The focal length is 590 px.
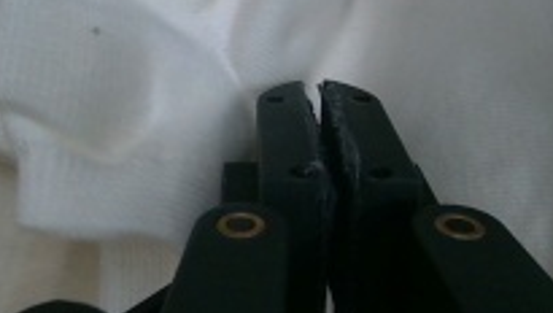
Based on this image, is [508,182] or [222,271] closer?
[222,271]

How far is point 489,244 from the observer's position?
0.067 m

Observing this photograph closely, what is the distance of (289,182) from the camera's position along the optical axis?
0.248ft

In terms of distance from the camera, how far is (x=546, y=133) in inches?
3.61

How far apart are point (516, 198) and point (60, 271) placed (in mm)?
77

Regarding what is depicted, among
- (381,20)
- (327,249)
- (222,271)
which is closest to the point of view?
(222,271)

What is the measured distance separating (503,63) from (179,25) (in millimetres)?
54

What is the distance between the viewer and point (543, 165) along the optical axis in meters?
0.091

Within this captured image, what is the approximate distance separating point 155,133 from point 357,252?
0.032 m

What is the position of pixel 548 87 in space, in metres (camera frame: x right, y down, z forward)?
(0.043, -0.011, 0.093)

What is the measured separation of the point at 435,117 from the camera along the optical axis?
0.101m

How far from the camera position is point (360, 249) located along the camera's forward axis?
7.7cm

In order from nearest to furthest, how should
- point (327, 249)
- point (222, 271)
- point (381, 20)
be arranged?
point (222, 271) < point (327, 249) < point (381, 20)

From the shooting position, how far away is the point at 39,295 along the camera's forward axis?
104 millimetres

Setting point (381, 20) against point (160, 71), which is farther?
point (381, 20)

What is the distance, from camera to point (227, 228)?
0.071m

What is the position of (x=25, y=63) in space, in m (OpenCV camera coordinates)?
(-0.033, -0.012, 0.075)

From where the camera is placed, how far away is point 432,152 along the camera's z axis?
3.91 inches

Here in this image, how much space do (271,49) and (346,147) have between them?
0.025m

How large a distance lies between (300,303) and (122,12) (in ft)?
0.156

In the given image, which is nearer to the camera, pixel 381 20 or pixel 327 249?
pixel 327 249

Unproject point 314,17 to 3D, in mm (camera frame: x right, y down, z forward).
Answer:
(7, -26, 108)

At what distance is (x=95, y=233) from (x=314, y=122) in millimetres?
35
